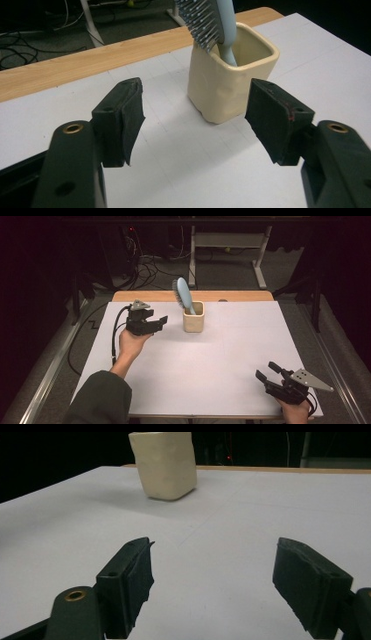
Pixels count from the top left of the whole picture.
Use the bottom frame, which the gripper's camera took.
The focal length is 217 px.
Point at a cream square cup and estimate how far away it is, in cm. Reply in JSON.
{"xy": [165, 462], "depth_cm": 32.4}
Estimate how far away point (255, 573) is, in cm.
19.8
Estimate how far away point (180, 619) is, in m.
0.168
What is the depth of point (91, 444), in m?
1.205
